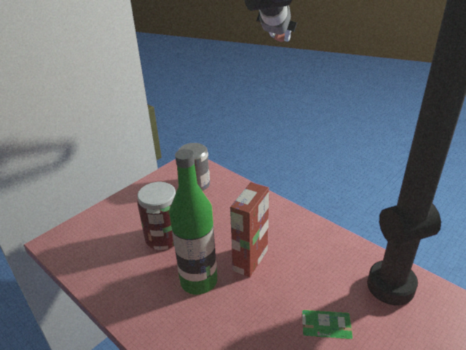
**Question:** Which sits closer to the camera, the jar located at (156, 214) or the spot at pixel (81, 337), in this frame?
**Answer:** The jar located at (156, 214) is nearer the lens.

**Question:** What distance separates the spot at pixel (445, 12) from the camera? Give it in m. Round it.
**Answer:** Close to 0.52 m.

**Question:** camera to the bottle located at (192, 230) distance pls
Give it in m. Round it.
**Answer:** Somewhere near 0.72 m.

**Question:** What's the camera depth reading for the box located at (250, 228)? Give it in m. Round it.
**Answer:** 0.77 m or so.

